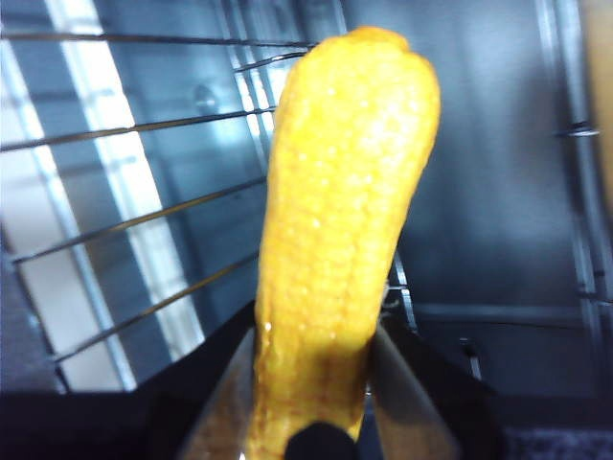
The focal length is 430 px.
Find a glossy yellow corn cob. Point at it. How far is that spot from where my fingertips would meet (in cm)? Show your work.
Where the fingertips would meet: pixel (313, 312), depth: about 13.4 cm
Glossy yellow corn cob: pixel (358, 109), depth: about 8.9 cm
Forward = object depth - fingertip depth = 8.9 - 13.4 = -4.5 cm
Right of the fingertips: about 0.9 cm
Down from the fingertips: about -5.0 cm
Total distance = sqrt(forward^2 + right^2 + down^2) = sqrt((-4.5)^2 + 0.9^2 + (-5.0)^2) = 6.8 cm
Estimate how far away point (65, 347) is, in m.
0.17
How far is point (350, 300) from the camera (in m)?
0.10
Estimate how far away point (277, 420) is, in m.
0.11
